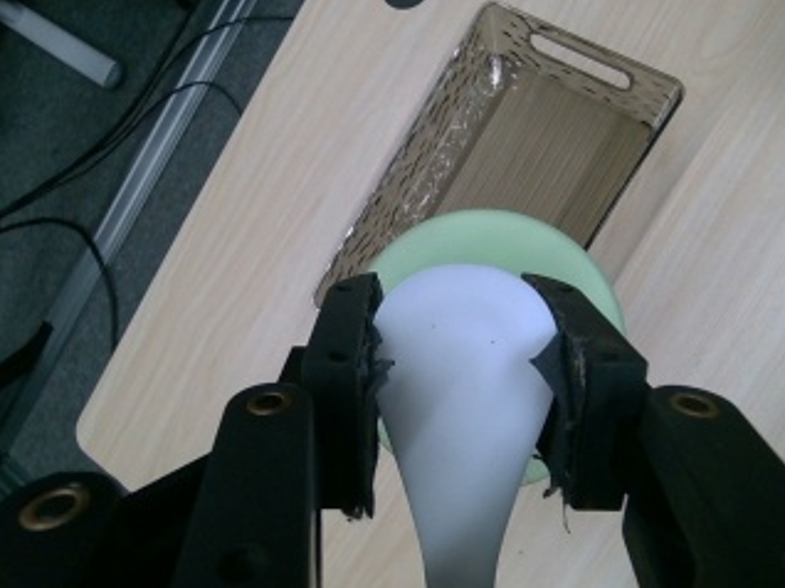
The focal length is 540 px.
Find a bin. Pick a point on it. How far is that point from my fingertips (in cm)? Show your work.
Where the fingertips would meet: at (448, 327), depth ≈ 11.4 cm
Bin: at (569, 107), depth ≈ 44.2 cm
Forward = object depth − fingertip depth = 44.2 − 11.4 = 32.8 cm
Right of the fingertips ≈ 12.8 cm
Down from the fingertips ≈ -16.0 cm
Straight-line distance = √(forward² + right² + down²) = √(32.8² + 12.8² + (-16.0)²) = 38.7 cm
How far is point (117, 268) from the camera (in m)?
1.276
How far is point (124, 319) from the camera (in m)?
1.262
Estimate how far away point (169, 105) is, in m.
1.262
